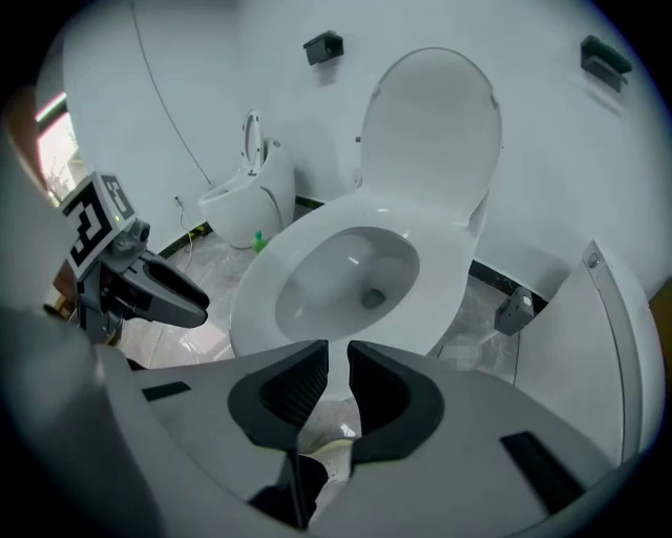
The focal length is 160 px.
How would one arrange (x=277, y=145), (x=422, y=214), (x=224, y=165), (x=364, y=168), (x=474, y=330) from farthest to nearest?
(x=224, y=165) → (x=277, y=145) → (x=474, y=330) → (x=364, y=168) → (x=422, y=214)

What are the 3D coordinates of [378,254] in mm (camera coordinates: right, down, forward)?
(127, -31, 486)

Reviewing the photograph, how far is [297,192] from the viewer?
131.8 centimetres

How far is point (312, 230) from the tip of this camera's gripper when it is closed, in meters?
0.282

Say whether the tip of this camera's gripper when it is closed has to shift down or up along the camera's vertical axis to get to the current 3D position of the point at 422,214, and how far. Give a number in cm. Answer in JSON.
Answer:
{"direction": "up", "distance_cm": 16.9}

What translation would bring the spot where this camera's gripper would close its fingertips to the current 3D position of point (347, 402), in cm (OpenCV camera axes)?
(3.7, 38.9, 31.0)

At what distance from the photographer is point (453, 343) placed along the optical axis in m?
0.478

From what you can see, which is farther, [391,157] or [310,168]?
[310,168]

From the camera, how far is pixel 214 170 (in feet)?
3.747

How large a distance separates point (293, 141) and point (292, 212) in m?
0.541

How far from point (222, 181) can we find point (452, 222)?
1797 mm

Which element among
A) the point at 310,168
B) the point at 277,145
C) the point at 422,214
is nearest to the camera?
the point at 422,214

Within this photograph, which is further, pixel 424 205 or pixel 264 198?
pixel 264 198

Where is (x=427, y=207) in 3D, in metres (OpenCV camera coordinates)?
(0.227, -0.144, 0.358)

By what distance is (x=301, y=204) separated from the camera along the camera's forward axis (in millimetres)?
1360

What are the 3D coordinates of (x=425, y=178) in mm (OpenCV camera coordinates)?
(219, -215, 339)

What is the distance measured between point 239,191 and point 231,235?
29.7cm

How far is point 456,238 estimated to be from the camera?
26.7 cm

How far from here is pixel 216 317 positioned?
67.0 cm

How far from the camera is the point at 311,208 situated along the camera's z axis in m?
1.311

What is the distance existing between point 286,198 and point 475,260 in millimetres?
1150

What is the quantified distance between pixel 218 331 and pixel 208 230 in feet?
3.801

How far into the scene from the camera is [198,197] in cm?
115.5

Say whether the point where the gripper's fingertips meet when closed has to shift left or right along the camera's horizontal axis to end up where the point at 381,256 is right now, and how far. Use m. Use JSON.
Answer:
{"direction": "right", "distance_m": 0.145}

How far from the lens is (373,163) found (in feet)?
1.321

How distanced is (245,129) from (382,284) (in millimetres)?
1260

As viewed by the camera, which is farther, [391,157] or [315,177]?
[315,177]
